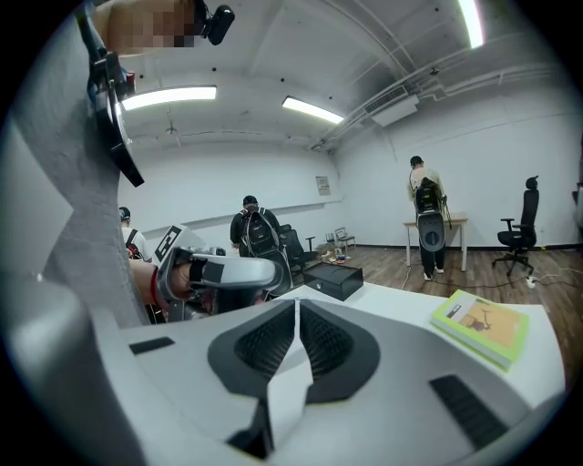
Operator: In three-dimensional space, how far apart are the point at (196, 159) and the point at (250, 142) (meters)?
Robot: 1.256
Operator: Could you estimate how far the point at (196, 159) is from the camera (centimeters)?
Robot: 216.7
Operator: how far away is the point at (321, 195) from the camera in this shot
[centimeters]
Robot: 367.4
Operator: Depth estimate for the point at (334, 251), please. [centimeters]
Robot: 332.0
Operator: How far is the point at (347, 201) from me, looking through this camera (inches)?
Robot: 153.7
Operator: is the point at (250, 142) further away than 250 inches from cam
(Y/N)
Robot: N
